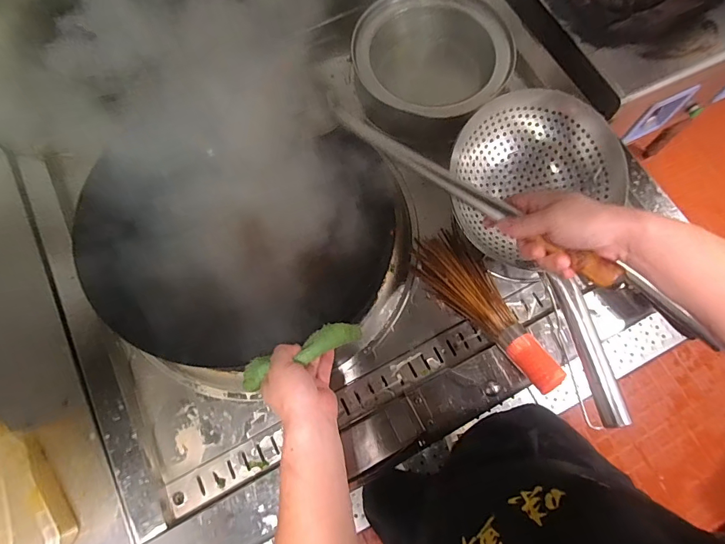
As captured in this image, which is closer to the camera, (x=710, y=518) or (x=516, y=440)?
(x=516, y=440)

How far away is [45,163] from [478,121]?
0.807m

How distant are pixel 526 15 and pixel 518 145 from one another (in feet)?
1.396

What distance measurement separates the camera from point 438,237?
0.708 m

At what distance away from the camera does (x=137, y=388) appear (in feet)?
2.331

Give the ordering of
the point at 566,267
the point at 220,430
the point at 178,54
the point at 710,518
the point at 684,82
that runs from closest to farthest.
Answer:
the point at 566,267, the point at 178,54, the point at 220,430, the point at 684,82, the point at 710,518

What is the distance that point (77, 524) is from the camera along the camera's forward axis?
2.032 ft

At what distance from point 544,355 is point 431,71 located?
2.102 ft

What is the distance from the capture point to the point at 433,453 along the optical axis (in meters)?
1.372

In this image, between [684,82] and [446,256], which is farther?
[684,82]

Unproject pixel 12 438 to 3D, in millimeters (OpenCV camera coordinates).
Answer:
(-485, 231, 603)

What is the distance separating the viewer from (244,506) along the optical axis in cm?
60.5

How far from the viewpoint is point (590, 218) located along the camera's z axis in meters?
0.363

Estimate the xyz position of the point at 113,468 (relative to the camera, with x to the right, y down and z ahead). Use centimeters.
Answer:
(-36.7, 29.1, 63.6)

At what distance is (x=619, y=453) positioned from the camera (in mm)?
1374

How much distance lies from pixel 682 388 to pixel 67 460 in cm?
174.8

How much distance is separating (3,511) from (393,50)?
37.73 inches

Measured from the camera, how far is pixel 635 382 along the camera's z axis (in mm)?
1429

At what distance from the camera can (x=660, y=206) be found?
2.349ft

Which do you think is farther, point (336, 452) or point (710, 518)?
point (710, 518)

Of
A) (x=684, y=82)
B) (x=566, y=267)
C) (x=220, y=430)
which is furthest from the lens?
(x=684, y=82)

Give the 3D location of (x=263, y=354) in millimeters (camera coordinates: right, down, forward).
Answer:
(-117, 99, 506)

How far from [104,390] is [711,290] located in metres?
0.794
